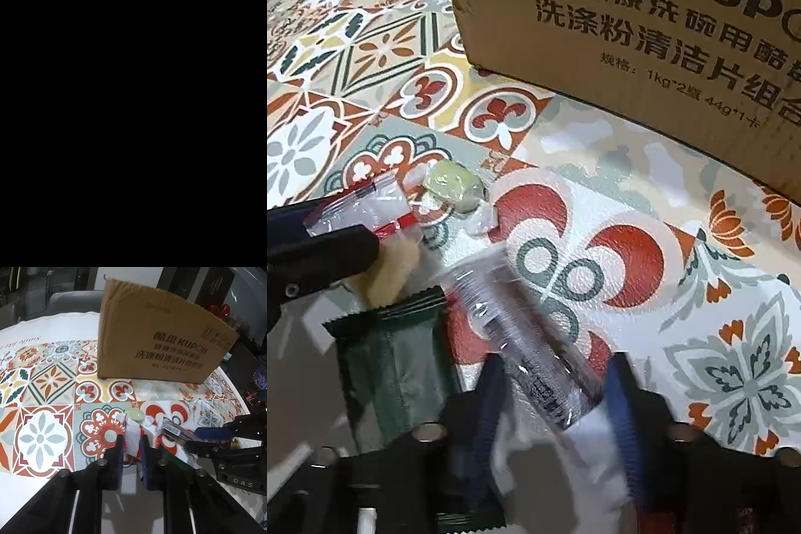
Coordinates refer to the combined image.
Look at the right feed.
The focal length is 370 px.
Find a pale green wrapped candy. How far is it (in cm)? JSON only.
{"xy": [447, 184], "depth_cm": 15.1}
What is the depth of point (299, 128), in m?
0.185
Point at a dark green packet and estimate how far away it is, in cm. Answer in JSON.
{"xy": [394, 366], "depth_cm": 12.3}
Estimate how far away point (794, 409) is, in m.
0.122
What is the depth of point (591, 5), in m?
0.115
